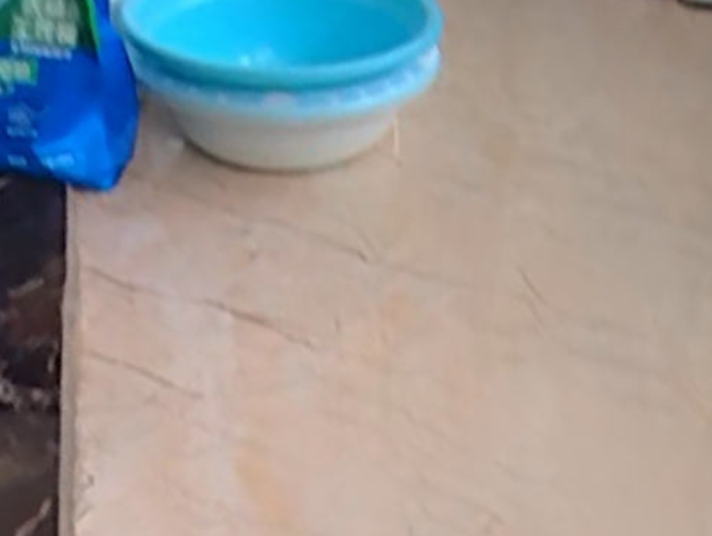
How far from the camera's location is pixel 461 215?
3.040 feet

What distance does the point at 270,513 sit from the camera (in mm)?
637

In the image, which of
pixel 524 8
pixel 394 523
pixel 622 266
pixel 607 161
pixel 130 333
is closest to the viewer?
pixel 394 523

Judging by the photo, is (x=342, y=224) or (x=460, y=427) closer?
(x=460, y=427)

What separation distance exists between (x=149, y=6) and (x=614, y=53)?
0.534 metres

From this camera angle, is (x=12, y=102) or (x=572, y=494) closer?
(x=572, y=494)

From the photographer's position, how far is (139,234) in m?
0.894

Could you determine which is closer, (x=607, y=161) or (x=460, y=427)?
(x=460, y=427)

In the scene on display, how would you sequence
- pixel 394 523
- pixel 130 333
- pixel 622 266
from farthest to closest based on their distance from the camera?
pixel 622 266
pixel 130 333
pixel 394 523

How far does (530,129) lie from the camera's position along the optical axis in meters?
1.077

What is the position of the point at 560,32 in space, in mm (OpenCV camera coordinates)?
(251, -287, 1263)

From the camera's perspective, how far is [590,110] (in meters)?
1.110

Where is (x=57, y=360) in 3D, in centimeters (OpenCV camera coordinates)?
(-20.6, 6.4, 73.3)

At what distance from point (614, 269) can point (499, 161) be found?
19.9 cm

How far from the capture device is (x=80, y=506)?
0.645m

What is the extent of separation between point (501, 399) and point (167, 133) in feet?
1.910

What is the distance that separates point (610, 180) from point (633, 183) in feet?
0.074

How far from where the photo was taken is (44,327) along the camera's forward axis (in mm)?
754

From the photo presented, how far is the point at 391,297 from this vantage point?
82.0 centimetres

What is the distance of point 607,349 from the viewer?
78.8 cm

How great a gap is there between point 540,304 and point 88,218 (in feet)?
1.279

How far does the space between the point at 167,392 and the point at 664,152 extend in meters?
0.571

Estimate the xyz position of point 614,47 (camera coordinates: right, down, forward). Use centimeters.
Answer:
(30.5, -25.9, 121.1)
